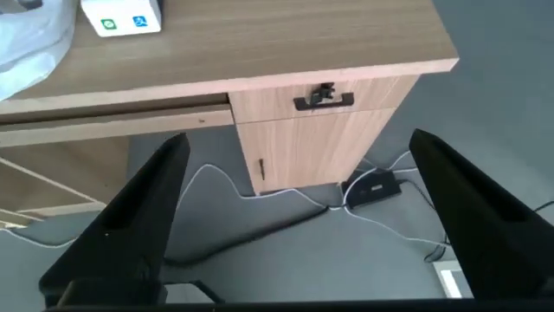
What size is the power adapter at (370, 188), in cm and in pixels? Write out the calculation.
Actual size ≈ 20.2 cm
Opposite edges: (348, 195), (396, 181)
Size in pixels = √((396 - 348)² + (195 - 181)²) = 50 px
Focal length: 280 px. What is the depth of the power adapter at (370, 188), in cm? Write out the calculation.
Distance from the camera = focal length × actual size / size in pixels = 280 × 20.2 / 50 = 113.1 cm
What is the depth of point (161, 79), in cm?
38.7
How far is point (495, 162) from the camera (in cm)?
117.1
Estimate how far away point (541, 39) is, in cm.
143.7
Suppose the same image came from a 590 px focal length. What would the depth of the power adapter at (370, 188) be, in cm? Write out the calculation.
Distance from the camera = focal length × actual size / size in pixels = 590 × 20.2 / 50 = 238.4 cm
